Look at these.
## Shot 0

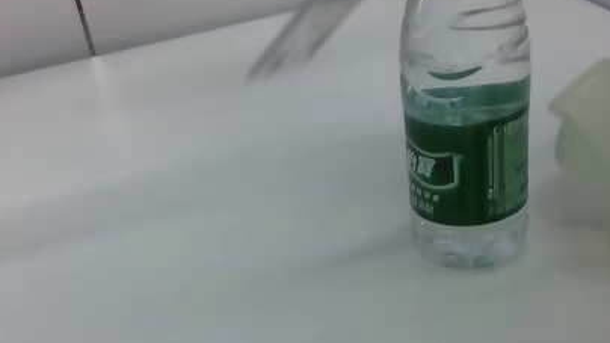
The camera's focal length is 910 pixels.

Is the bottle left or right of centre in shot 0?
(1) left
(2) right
(2) right
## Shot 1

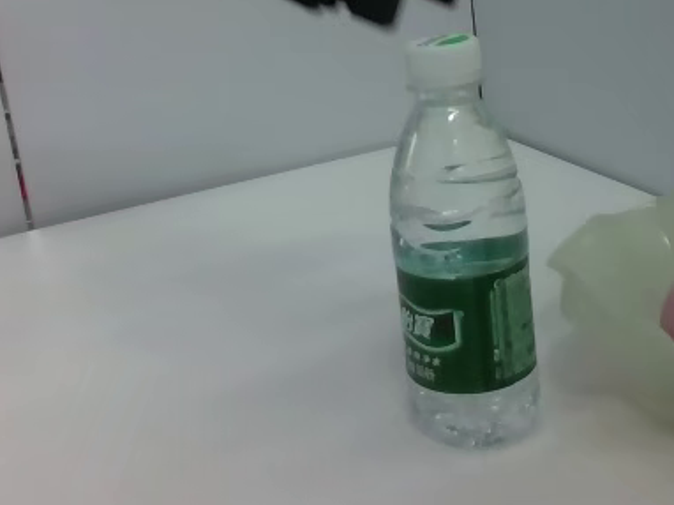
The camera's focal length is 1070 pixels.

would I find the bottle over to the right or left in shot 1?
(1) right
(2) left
(1) right
